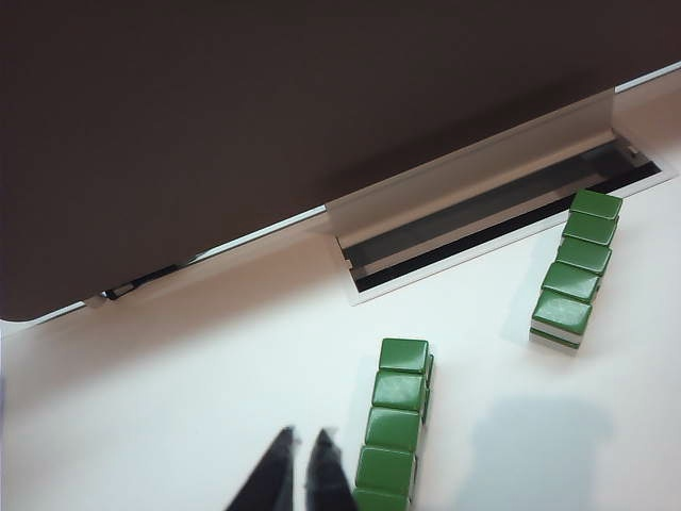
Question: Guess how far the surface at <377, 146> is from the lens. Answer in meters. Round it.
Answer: 0.55 meters

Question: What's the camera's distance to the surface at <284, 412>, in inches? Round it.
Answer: 19 inches

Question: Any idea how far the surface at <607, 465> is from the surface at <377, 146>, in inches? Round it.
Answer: 15 inches

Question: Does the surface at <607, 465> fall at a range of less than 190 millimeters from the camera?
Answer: no

